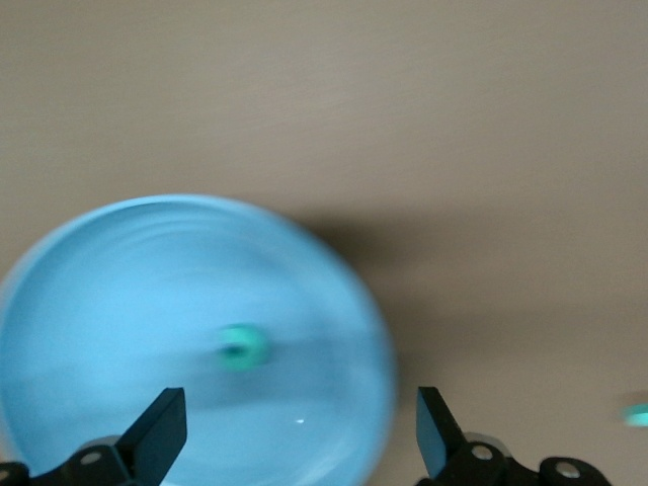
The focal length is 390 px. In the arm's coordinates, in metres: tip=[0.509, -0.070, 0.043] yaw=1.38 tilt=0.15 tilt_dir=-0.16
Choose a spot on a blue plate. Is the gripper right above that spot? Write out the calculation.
Blue plate: at (204, 294)
Going straight down, the gripper lands at: (307, 344)
Gap right in the image ~ -0.053 m
Gap up in the image ~ 0.030 m
Image right, in the arm's axes = (cos(yaw), sin(yaw)) = (cos(1.38), sin(1.38)) = (0.190, 0.982)
Image up, in the arm's axes = (-sin(yaw), cos(yaw)) = (-0.982, 0.190)
Move = gap right * image right + gap up * image up = -0.053 * (0.190, 0.982) + 0.030 * (-0.982, 0.190) = (-0.040, -0.046) m
Goal = tip + move = (0.509, -0.070) + (-0.040, -0.046) = (0.469, -0.116) m
Length of the move = sqrt((-0.040)**2 + (-0.046)**2) = 0.061 m
Lined up (within 0.02 m)? 0.061 >= 0.02, so no
